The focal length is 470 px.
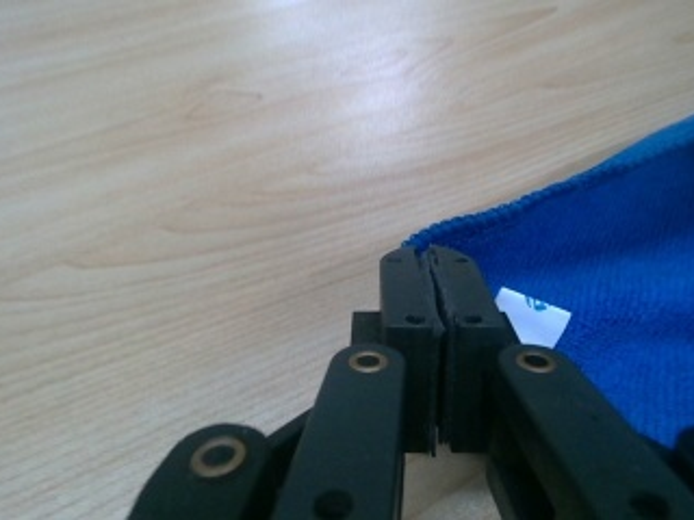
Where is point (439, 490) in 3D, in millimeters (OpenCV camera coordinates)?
(23, 56, 113)

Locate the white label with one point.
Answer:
[534, 315]

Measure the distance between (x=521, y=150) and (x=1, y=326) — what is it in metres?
0.183

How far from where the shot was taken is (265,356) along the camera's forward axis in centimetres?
13.3

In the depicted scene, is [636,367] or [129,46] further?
[129,46]

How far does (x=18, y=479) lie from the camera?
0.115 m

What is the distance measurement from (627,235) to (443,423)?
0.277 ft

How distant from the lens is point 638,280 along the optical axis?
12.1 centimetres

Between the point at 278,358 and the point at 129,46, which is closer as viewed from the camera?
the point at 278,358

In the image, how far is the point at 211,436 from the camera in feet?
0.201

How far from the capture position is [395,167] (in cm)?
17.5

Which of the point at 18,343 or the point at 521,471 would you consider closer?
the point at 521,471

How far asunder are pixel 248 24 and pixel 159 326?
0.533ft

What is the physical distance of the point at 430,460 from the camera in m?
0.115

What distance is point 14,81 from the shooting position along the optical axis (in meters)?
0.202

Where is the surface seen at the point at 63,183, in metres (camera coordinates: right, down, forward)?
(-0.098, -0.027, 0.170)

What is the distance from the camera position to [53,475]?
0.116 meters

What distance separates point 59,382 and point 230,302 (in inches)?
1.89
